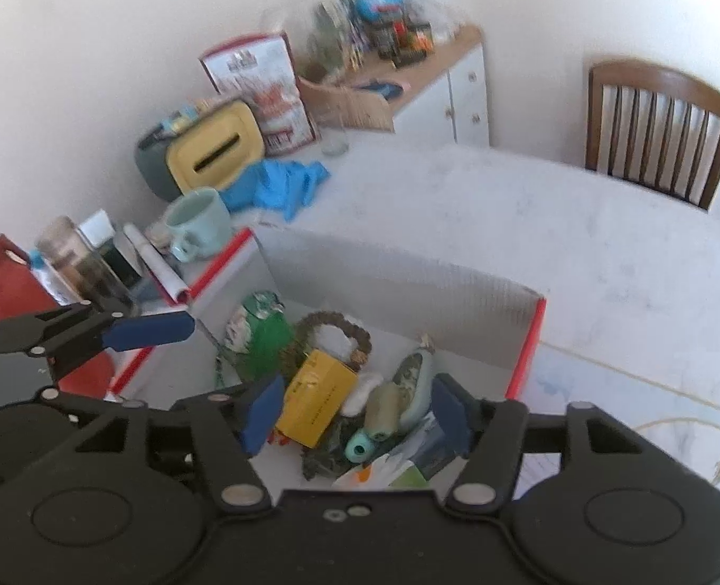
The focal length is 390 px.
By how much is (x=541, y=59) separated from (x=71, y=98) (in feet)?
3.753

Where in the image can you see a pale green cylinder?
[383, 418]

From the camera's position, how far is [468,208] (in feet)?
1.568

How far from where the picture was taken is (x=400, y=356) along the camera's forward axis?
1.181ft

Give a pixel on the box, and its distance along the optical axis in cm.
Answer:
(395,315), 35.6 cm

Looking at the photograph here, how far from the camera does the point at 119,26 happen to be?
19.02 inches

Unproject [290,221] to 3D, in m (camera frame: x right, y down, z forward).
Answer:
(-0.098, -0.100, 0.544)

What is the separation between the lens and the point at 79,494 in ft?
0.152

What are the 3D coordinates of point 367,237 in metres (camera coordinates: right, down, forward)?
(0.009, -0.068, 0.484)

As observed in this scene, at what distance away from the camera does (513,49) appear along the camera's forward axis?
918 mm

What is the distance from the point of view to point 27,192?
0.463m

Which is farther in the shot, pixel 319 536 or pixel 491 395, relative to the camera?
pixel 491 395

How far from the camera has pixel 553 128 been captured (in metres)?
1.033

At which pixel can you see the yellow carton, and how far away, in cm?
(318, 400), 28.7 cm

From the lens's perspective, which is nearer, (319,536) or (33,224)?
(319,536)

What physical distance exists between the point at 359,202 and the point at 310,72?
0.441 m

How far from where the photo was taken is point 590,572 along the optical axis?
35 millimetres

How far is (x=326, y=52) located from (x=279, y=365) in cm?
77.2

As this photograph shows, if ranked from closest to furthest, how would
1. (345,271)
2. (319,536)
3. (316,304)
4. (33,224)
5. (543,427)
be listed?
(319,536) → (543,427) → (345,271) → (316,304) → (33,224)

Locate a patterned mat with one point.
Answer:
[685,437]

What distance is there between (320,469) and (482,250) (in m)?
0.287
